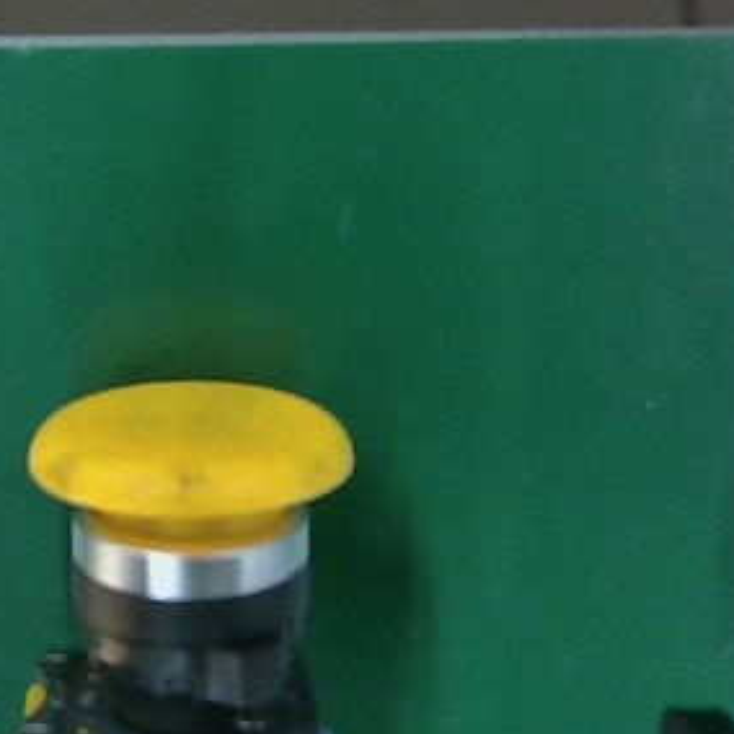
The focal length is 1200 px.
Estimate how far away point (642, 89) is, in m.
0.160
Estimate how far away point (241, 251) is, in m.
0.163
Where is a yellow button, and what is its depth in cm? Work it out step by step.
Position in the image: (177, 463)
Endpoints: (29, 465), (352, 465)
Size in the image = 352 - 29 = 323 px
Actual size ≈ 4.1 cm
Distance = focal length × actual size / size in the image = 1200 × 4.1 / 323 = 15.2 cm
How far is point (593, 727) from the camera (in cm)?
17.2
